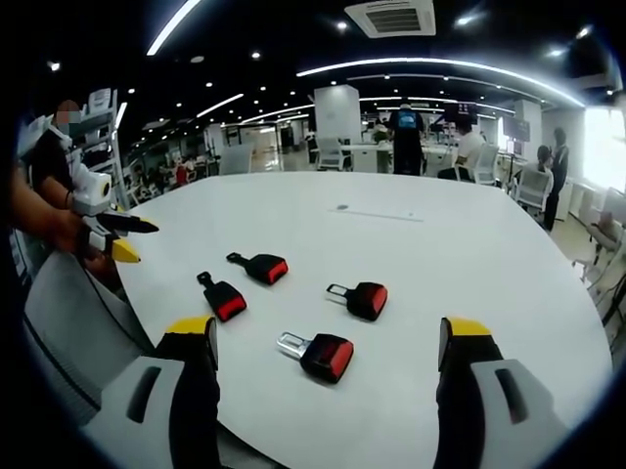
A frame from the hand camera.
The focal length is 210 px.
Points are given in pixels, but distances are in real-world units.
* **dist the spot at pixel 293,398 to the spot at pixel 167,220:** 37.4 inches
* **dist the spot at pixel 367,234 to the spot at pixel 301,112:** 274.5 inches
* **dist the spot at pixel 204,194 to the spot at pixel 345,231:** 40.4 inches
